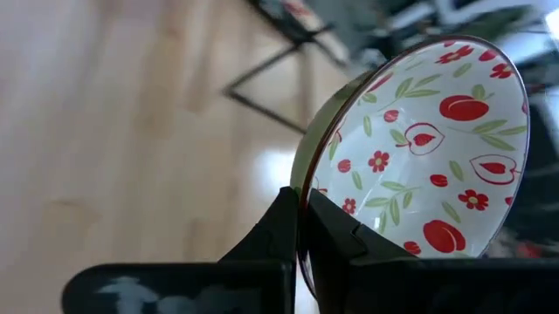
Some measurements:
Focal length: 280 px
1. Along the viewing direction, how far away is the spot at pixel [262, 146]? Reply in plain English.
The range from the camera to the spot at pixel [262, 146] is 431 mm.
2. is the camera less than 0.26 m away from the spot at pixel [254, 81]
no
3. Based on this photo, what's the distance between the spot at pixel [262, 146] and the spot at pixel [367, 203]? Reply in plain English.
Between the spot at pixel [262, 146] and the spot at pixel [367, 203], the distance is 292 mm.
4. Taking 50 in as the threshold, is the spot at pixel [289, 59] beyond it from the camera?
no
